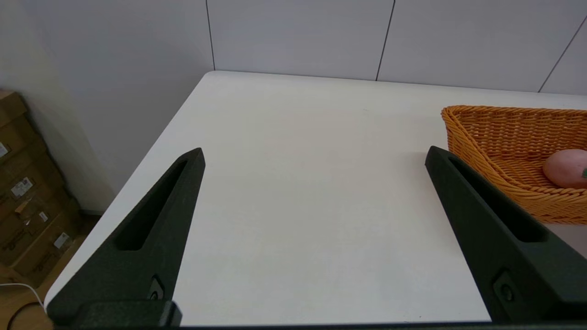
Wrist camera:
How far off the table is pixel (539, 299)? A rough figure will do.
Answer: about 0.23 metres
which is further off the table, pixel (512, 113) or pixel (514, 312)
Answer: pixel (514, 312)
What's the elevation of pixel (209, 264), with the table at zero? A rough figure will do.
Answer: about 0.00 metres
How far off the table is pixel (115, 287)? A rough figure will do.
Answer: about 0.23 metres
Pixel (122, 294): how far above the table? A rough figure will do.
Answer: about 0.23 metres
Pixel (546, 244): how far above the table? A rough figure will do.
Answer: about 0.24 metres
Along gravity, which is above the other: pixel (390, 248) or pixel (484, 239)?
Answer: pixel (484, 239)
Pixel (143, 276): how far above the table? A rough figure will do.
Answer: about 0.23 metres
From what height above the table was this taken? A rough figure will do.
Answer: about 0.29 metres
